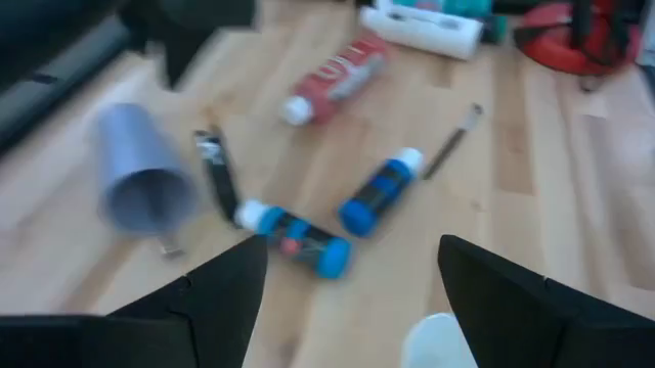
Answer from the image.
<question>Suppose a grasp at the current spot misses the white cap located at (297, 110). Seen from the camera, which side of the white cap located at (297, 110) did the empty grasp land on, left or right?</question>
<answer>Right.</answer>
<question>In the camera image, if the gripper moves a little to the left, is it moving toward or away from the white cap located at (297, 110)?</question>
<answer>Toward.</answer>
